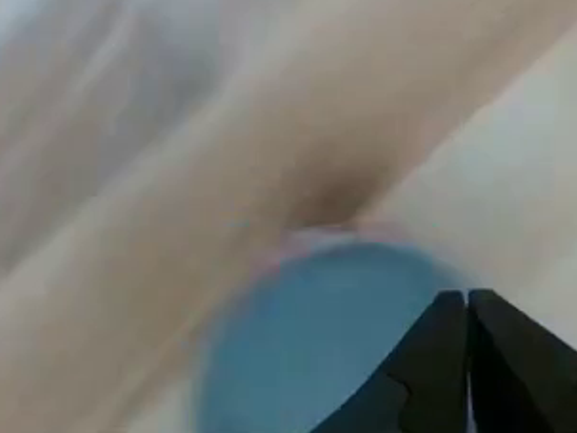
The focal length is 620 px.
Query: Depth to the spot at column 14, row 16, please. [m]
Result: ~0.144 m.
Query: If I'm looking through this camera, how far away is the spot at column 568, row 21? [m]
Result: ~0.145 m.
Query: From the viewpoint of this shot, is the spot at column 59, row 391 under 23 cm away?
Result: Yes.
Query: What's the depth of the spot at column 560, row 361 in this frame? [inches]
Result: ~2.8 in.
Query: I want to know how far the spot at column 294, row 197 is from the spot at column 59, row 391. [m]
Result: ~0.071 m.
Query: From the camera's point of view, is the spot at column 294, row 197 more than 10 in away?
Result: No.
